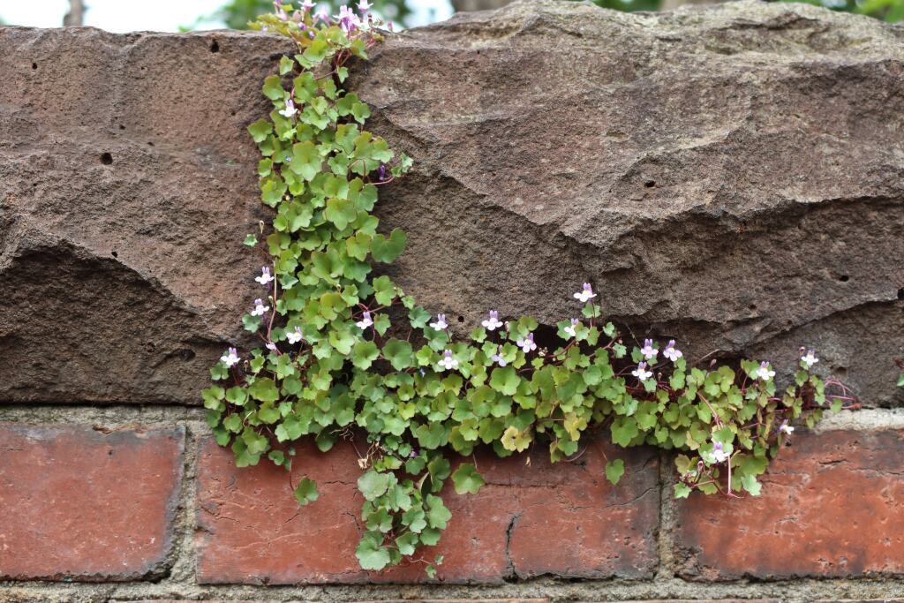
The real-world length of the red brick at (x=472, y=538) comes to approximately eight inches.
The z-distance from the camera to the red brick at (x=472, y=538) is twenty-six inches.
